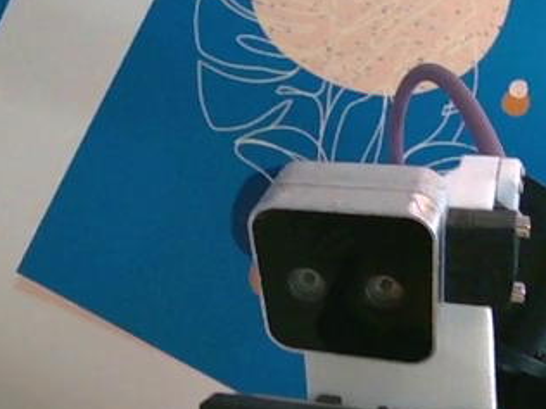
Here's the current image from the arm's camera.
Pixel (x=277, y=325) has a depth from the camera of 0.168 m.
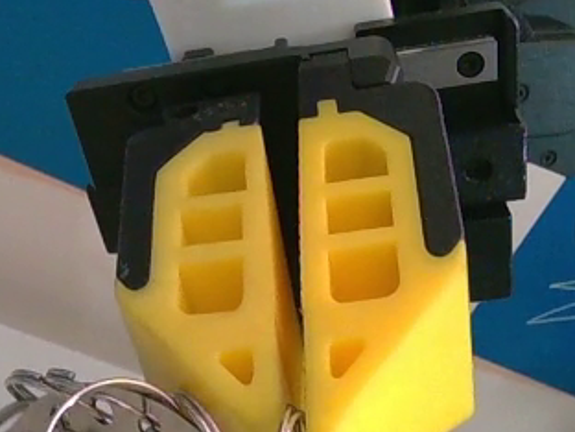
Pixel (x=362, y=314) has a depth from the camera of 0.105 m.
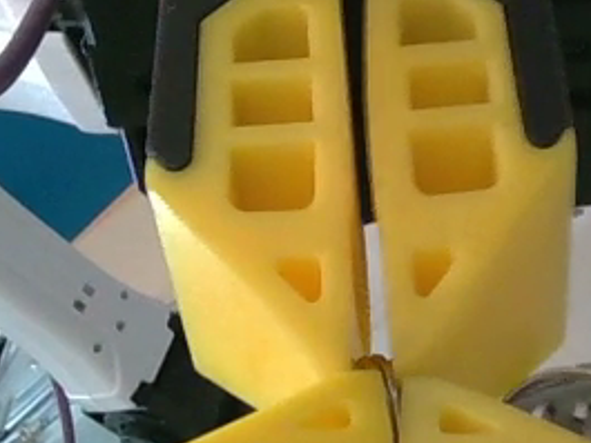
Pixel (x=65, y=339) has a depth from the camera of 0.520 m.
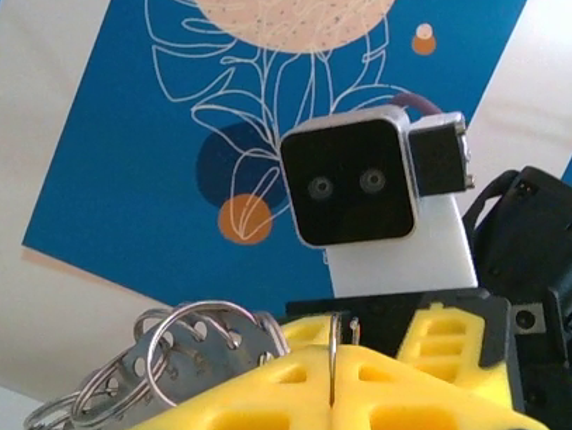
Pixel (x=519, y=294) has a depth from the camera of 0.232 m.
